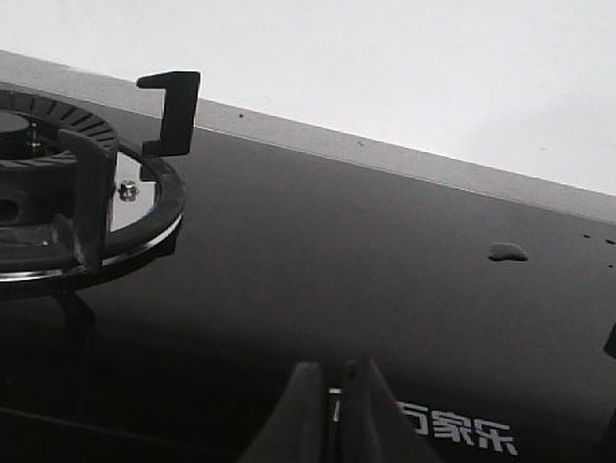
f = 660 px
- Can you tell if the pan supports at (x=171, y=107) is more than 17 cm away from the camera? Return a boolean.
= true
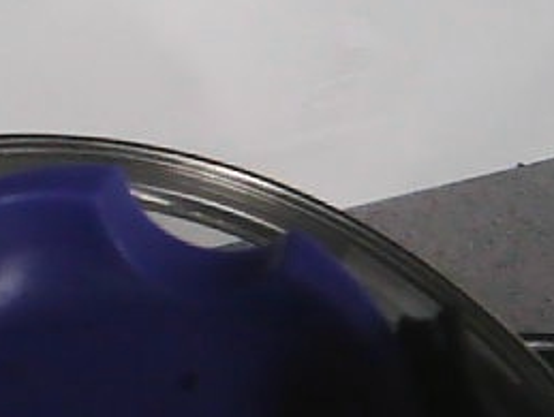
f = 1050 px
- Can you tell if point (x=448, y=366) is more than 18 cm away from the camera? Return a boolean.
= false
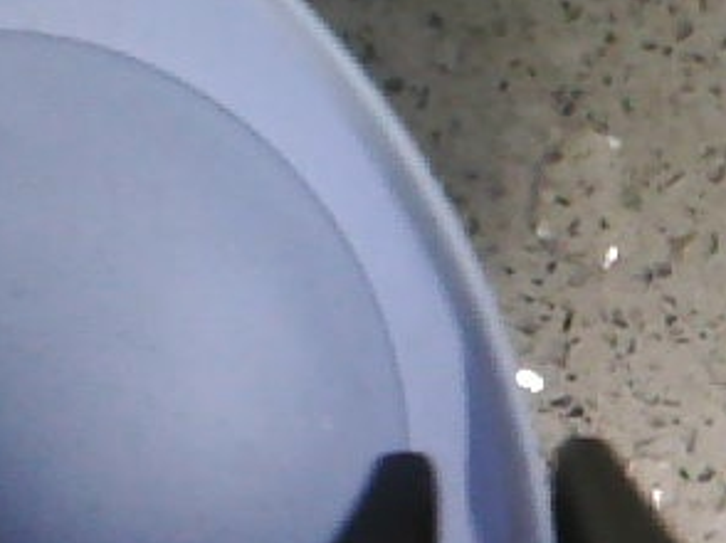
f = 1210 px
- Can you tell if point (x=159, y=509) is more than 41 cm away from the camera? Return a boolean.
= false
